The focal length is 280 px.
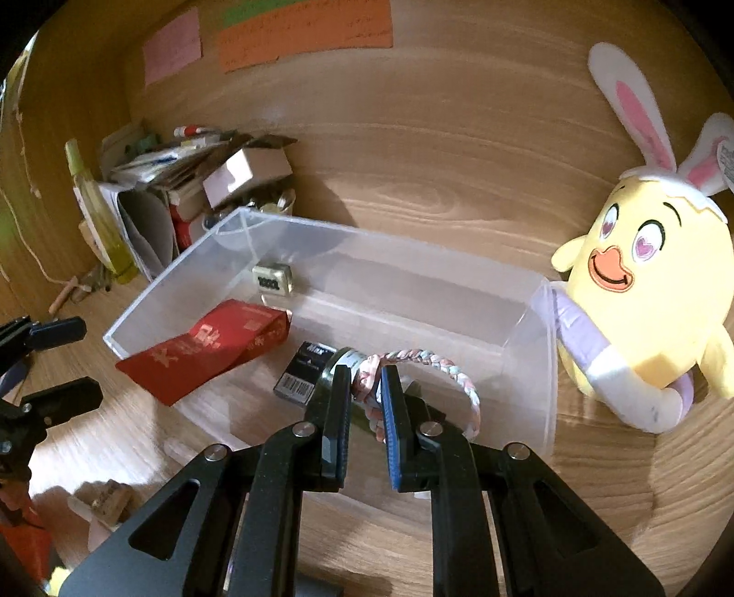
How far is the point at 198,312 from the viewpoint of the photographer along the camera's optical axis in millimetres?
206

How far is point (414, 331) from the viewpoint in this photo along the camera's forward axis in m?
0.228

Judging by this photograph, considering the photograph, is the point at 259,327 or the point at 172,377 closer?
the point at 172,377

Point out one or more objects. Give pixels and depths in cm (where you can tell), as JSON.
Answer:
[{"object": "flat packet", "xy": [206, 348], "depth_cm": 15.7}, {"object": "pastel braided bracelet", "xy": [458, 374]}, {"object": "plush chick", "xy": [642, 294]}, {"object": "clear plastic bin", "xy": [527, 331]}]

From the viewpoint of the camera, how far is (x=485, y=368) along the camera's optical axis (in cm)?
20.0

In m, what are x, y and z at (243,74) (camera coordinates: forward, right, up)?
(0.217, -0.131, 0.258)

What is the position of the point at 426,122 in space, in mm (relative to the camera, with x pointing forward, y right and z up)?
(208, 58, 162)

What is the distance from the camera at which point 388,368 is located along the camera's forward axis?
0.380 feet

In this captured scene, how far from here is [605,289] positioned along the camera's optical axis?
0.128 metres

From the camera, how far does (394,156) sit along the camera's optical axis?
0.244m

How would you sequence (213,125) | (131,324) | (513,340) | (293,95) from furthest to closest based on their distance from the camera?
(213,125)
(293,95)
(513,340)
(131,324)

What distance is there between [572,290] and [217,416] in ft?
0.901

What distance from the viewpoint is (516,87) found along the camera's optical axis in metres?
0.152

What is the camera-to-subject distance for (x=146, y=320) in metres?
0.159

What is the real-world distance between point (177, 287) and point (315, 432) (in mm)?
171

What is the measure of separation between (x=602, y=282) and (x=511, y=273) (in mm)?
65

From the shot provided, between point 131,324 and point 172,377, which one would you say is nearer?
point 172,377

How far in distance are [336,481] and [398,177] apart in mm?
263
